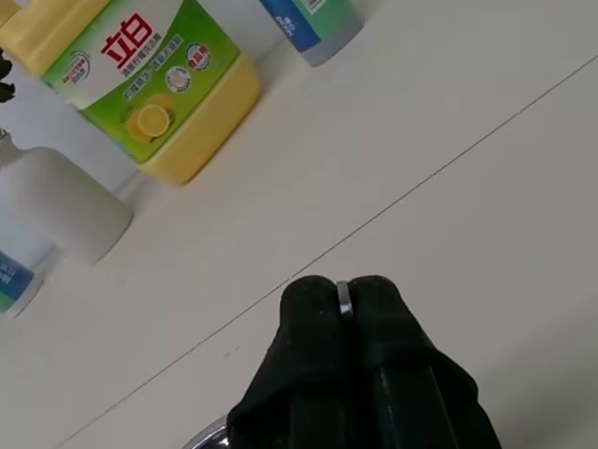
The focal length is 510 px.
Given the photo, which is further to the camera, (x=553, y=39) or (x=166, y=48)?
(x=166, y=48)

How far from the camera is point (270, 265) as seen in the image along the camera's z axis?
29.7 cm

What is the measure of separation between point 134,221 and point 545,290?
1.420ft

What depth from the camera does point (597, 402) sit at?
0.14 m

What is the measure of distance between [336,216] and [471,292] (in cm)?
10.8

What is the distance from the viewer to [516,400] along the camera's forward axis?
0.497ft

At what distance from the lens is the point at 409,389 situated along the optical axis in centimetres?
6.3

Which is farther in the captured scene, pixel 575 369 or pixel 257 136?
pixel 257 136

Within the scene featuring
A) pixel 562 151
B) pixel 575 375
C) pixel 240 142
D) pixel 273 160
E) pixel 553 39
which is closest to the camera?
pixel 575 375

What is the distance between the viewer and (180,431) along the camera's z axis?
0.25 m

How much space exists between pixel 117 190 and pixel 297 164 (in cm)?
36.6

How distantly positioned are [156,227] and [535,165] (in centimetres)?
34.1

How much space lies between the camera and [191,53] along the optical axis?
17.70 inches

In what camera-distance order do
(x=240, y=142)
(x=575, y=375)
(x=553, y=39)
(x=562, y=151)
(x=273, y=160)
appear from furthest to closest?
(x=240, y=142), (x=273, y=160), (x=553, y=39), (x=562, y=151), (x=575, y=375)

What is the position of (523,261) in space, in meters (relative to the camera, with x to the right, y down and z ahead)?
(0.080, 0.013, 0.185)

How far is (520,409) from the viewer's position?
149 millimetres

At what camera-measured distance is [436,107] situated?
11.48 inches

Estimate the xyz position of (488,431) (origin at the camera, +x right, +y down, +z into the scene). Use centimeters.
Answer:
(2.4, 2.6, 6.3)

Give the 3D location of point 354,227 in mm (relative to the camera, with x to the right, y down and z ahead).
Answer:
(29, 2, 268)

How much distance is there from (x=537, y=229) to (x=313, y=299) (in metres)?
0.14

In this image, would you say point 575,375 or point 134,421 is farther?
point 134,421

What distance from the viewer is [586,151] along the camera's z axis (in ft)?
0.66
